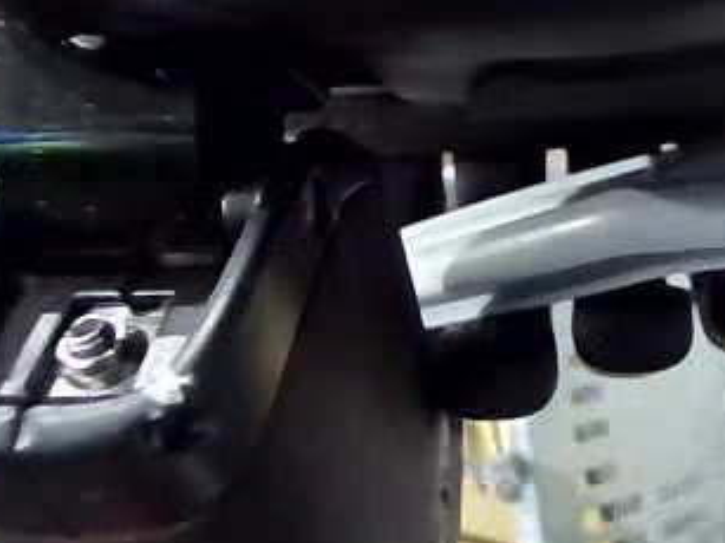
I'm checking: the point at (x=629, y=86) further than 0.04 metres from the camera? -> yes
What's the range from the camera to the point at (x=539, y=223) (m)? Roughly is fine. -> Around 0.09 metres.
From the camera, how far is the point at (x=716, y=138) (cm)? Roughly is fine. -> It's about 7 centimetres away.
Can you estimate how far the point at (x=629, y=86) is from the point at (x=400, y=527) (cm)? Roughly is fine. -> 6 centimetres or so.
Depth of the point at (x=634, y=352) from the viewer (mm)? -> Around 118 millimetres.
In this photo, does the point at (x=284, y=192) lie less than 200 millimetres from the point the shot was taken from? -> yes
